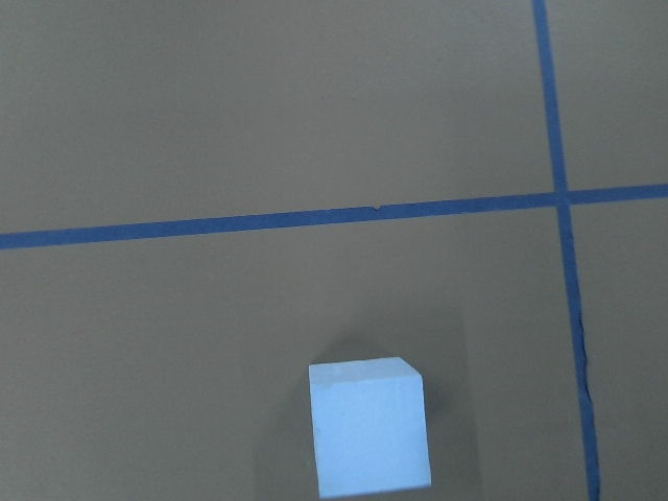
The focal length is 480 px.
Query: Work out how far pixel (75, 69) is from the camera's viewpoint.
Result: 0.319 m
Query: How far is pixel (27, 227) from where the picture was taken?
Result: 0.313 m
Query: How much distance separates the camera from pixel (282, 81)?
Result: 0.330 m
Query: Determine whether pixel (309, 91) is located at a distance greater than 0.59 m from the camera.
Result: No
